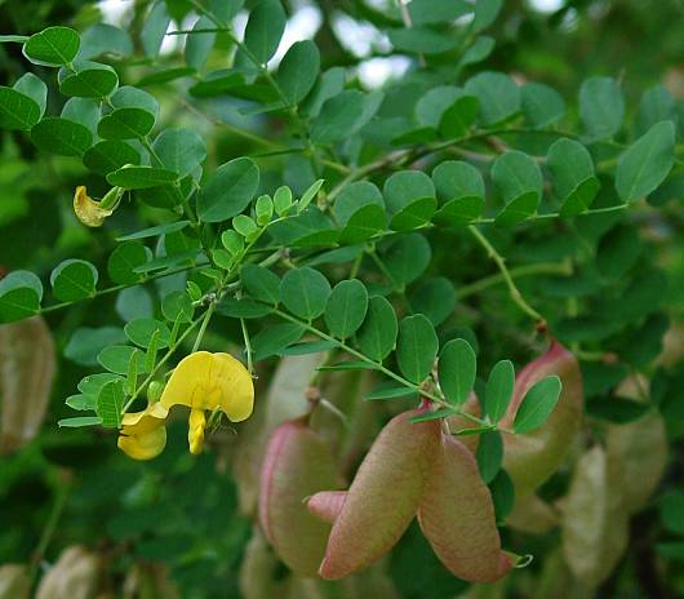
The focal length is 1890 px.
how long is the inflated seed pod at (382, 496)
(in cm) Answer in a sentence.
Taking its longest dimension, the inflated seed pod at (382, 496) measures about 5.4 centimetres.
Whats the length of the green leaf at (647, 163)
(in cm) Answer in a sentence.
The length of the green leaf at (647, 163) is about 2.9 centimetres.
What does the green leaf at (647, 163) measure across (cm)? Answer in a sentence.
To fit around the green leaf at (647, 163), the fingers should spread 1.5 centimetres.
